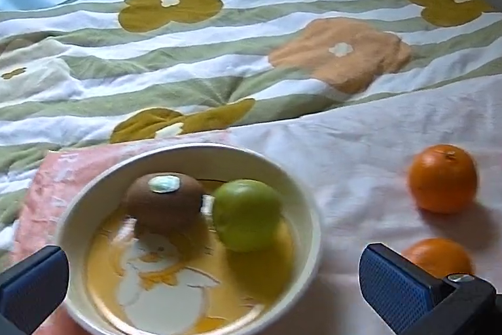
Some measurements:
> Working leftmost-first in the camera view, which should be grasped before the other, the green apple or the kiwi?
the kiwi
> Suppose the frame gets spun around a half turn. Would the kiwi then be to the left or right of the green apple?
right
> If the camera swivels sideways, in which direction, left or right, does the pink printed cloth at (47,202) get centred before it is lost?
left
